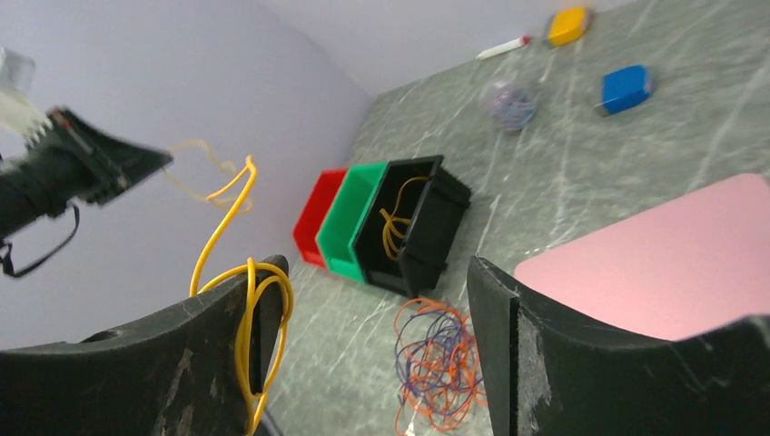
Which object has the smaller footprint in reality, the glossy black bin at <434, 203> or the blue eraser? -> The blue eraser
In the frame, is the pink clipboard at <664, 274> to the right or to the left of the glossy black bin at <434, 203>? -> Right
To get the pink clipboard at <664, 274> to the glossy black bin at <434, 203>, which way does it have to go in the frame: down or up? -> Up
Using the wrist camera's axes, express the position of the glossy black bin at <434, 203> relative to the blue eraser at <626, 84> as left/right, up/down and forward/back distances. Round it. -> Left by 19 cm, then down by 12 cm, then forward by 9 cm
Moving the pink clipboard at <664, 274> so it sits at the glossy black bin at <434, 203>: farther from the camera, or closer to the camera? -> Farther
